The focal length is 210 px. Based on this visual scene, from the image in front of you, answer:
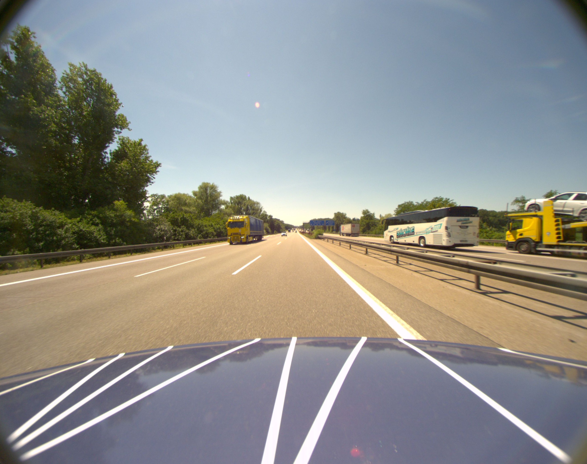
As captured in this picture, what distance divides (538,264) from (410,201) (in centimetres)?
5291

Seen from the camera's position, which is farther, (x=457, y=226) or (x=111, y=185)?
(x=111, y=185)

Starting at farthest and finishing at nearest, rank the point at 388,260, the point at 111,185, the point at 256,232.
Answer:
the point at 256,232, the point at 111,185, the point at 388,260

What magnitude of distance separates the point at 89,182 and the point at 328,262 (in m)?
24.4

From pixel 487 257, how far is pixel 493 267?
4.54m

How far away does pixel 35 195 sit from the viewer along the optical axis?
1978 cm

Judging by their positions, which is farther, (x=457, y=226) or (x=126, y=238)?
(x=126, y=238)

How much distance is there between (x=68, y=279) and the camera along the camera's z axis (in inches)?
326

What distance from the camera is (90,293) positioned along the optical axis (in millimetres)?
6261

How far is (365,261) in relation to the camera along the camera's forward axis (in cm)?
1066

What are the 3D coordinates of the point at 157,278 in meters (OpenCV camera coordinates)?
(-5.38, 1.72, 8.07)

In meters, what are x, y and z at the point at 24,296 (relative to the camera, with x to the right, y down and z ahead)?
(-8.02, 1.84, 6.11)

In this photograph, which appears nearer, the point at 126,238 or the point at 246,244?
the point at 126,238

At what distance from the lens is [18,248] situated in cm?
1200

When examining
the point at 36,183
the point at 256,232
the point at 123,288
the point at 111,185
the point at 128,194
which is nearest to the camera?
the point at 123,288

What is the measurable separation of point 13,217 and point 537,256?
3287 cm

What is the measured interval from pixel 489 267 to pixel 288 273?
8.99 m

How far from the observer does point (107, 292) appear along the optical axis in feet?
20.5

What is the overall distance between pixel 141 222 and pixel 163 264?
45.2 ft

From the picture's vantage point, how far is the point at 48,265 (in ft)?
42.3

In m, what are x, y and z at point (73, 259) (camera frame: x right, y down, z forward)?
(-14.75, 1.69, 13.74)

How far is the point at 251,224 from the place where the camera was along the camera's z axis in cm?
3187

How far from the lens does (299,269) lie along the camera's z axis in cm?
892
